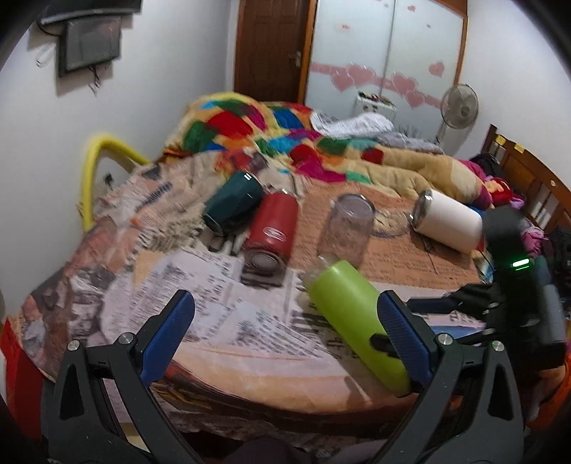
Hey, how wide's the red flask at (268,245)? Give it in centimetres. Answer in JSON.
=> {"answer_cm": 5.5}
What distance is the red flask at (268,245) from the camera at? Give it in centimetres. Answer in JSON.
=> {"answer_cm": 24.2}
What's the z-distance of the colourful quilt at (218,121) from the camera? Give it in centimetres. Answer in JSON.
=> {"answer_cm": 66.4}
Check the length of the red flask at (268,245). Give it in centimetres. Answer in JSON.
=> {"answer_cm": 12.1}
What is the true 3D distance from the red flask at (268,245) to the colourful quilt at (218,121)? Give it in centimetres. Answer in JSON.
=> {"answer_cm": 61.2}
